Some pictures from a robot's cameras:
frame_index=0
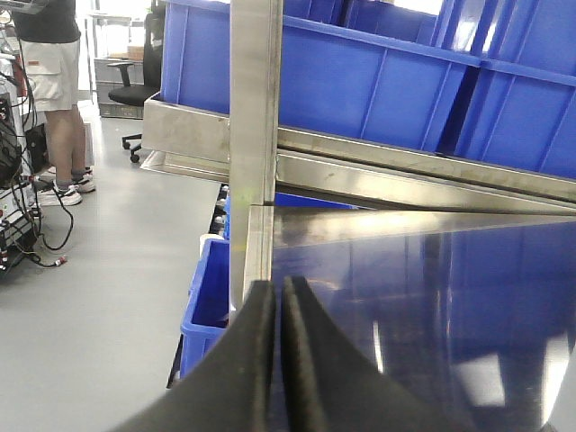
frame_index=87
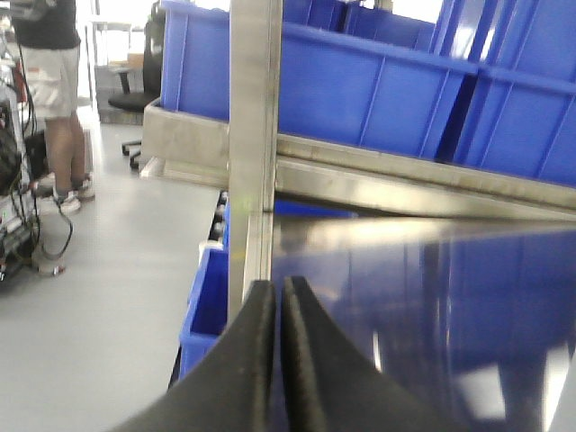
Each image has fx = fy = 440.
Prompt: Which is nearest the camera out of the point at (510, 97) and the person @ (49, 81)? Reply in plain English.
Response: Between the point at (510, 97) and the person @ (49, 81), the one closer to the camera is the point at (510, 97).

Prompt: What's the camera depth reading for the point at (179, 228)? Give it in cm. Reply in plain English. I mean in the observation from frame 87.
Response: Along the camera's viewing axis, the point at (179, 228) is 241 centimetres out.

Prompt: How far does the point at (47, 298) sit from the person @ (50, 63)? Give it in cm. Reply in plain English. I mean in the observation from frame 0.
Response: The person @ (50, 63) and the point at (47, 298) sit about 126 centimetres from each other.

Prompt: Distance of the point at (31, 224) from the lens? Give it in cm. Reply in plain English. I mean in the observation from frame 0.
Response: Relative to the camera, the point at (31, 224) sits at a depth of 207 centimetres.

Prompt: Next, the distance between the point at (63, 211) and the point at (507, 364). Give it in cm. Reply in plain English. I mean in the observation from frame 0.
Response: A straight line from the point at (63, 211) to the point at (507, 364) would be 252 centimetres long.

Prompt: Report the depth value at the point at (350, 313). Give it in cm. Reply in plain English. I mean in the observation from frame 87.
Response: Looking through the camera, the point at (350, 313) is about 41 centimetres away.

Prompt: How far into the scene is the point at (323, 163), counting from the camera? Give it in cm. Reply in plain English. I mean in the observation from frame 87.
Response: The distance from the camera to the point at (323, 163) is 66 centimetres.

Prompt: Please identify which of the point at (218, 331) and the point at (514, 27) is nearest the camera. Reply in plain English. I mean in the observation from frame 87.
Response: Measured from the camera, the closer of the point at (218, 331) and the point at (514, 27) is the point at (514, 27).

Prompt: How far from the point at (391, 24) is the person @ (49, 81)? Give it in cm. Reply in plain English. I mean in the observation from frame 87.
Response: Measured point to point, the person @ (49, 81) and the point at (391, 24) are 190 centimetres apart.

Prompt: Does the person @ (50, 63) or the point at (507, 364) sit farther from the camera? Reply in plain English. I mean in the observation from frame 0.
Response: Of the person @ (50, 63) and the point at (507, 364), the more remote from the camera is the person @ (50, 63).

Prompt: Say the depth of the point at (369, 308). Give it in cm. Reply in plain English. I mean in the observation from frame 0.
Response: Measured from the camera, the point at (369, 308) is 41 centimetres away.

